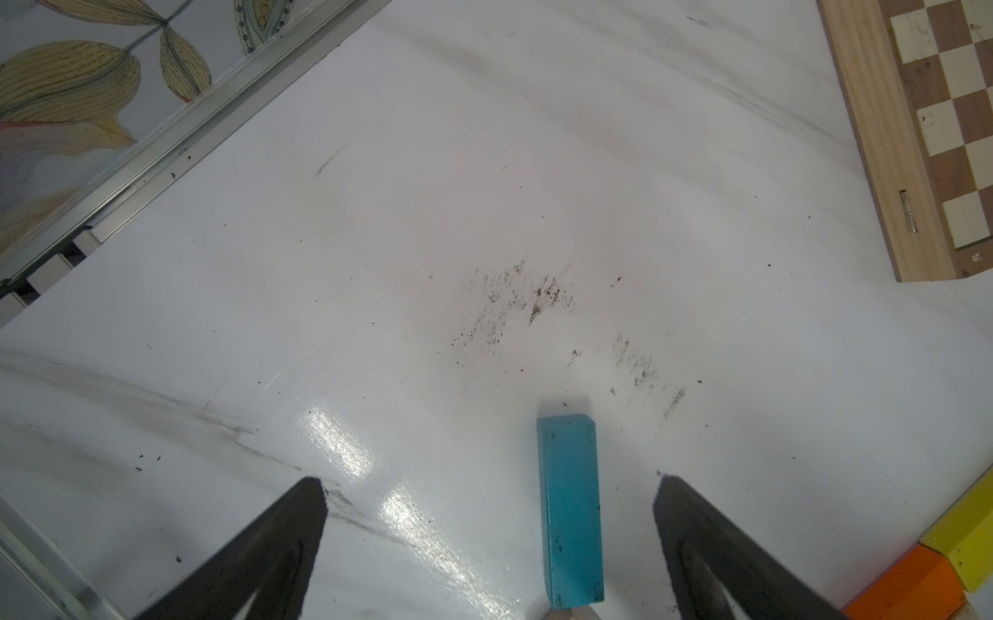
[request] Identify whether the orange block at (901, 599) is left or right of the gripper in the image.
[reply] That's right.
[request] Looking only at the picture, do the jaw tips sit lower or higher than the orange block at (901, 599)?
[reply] In the picture, the jaw tips appear higher than the orange block at (901, 599).
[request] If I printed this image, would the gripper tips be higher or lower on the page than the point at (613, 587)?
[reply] In the image, the gripper tips appear higher than the point at (613, 587).
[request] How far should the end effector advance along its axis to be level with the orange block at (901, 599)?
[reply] About 5cm, forward only.
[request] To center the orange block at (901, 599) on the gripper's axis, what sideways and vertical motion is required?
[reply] Move 24cm right and 15cm down.
